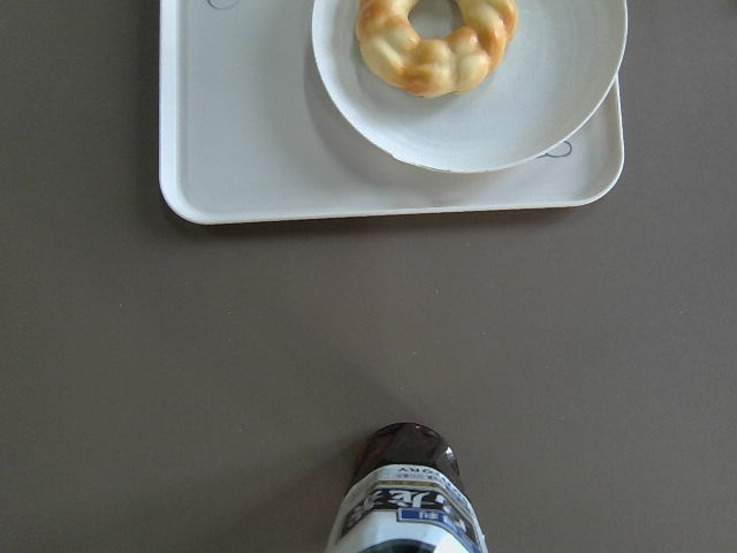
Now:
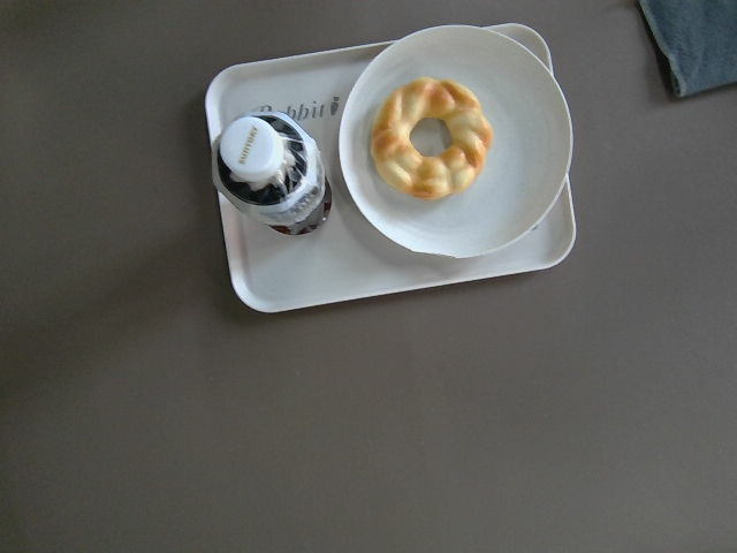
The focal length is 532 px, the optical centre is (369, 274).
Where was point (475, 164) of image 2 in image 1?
[490, 52]
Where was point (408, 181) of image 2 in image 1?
[397, 65]
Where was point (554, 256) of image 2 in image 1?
[591, 191]
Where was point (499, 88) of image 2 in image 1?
out of view
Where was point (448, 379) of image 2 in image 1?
[427, 344]
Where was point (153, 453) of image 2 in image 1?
[30, 390]
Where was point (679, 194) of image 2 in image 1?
out of view
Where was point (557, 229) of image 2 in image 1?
[599, 157]
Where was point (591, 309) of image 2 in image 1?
[636, 271]
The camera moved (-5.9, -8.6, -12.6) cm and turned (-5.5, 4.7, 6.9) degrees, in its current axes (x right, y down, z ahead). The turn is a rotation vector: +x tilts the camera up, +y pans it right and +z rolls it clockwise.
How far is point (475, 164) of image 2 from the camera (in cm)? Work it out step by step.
Same point in image 1: (490, 52)
Lens distortion: small
Without the rotation = (490, 52) rotated by (5.5, -4.7, -6.9) degrees = (418, -18)
Parallax in y = -18 − 164 = -182 px
Pixels from centre = -18 − 274 = -292 px
Depth = (focal length × move down − pixels from centre × move ahead) ÷ parallax = (532 × (-8.6) − (-292) × (-12.6)) ÷ (-182) = (-4575.2 − 3679.2) ÷ (-182) = -8254.4 ÷ (-182) = 45.4 cm
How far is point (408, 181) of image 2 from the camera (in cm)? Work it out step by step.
Same point in image 1: (397, 65)
Lens distortion: small
Without the rotation = (397, 65) rotated by (5.5, -4.7, -6.9) degrees = (324, 4)
Parallax in y = 4 − 181 = -177 px
Pixels from centre = 4 − 274 = -270 px
Depth = (focal length × move down − pixels from centre × move ahead) ÷ parallax = (532 × (-8.6) − (-270) × (-12.6)) ÷ (-177) = (-4575.2 − 3402) ÷ (-177) = -7977.2 ÷ (-177) = 45.1 cm
